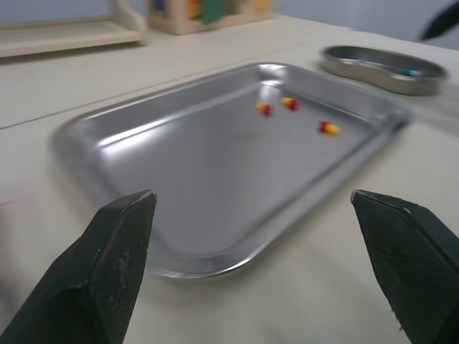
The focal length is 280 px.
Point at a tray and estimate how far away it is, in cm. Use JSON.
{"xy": [388, 64], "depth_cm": 45.8}
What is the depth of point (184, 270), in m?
0.131
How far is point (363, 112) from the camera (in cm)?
31.4
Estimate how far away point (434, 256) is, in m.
0.063
